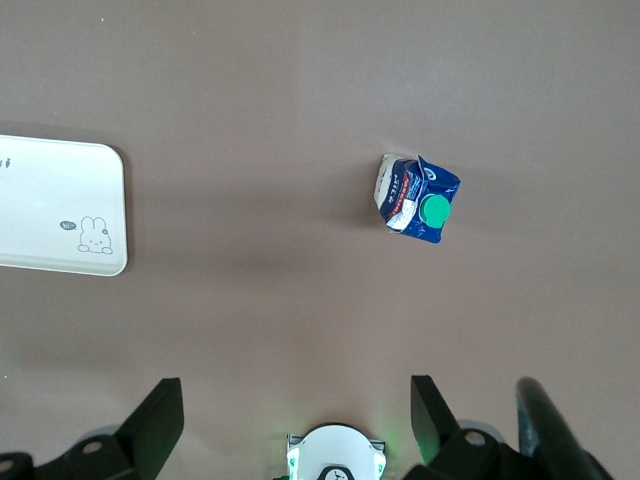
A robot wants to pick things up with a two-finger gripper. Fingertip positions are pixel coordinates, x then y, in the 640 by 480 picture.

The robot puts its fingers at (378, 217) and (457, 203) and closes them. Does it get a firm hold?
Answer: Yes

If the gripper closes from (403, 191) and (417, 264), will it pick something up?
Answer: No

